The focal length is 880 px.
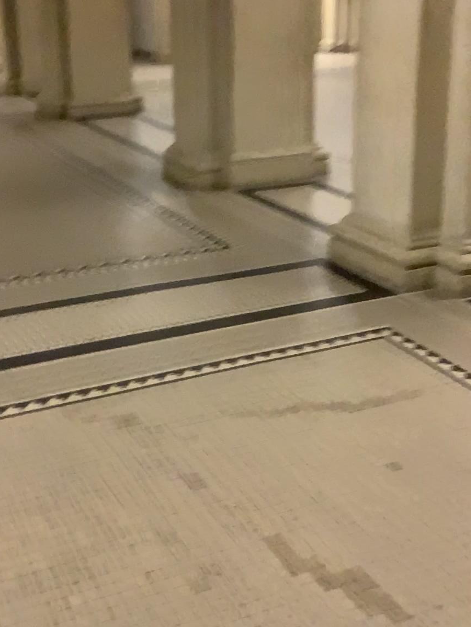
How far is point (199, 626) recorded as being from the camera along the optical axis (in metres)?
2.18

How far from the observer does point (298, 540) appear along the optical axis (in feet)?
8.20

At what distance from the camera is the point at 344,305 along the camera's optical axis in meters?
4.21

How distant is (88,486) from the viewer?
275cm

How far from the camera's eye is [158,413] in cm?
322

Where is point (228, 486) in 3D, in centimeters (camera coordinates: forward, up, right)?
(276, -53, -2)

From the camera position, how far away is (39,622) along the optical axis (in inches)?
86.3

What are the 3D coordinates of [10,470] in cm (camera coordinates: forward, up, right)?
(284, -50, -72)

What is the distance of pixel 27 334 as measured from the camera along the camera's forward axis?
12.8 feet

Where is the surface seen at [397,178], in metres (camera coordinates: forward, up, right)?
(4.47, 0.69, 0.82)

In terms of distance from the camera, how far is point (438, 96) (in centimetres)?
415

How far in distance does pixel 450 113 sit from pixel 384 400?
1560 millimetres

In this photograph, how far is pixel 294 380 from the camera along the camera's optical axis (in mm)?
3466

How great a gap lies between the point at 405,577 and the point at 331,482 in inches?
18.8
